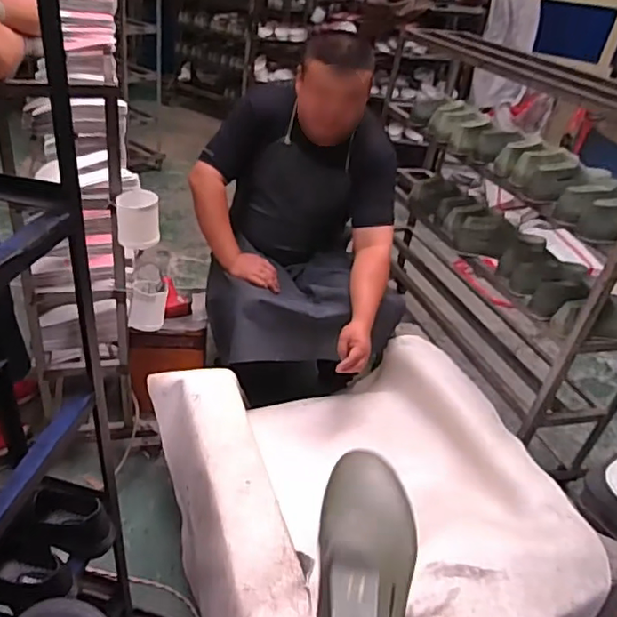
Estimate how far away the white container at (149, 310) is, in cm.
144.9
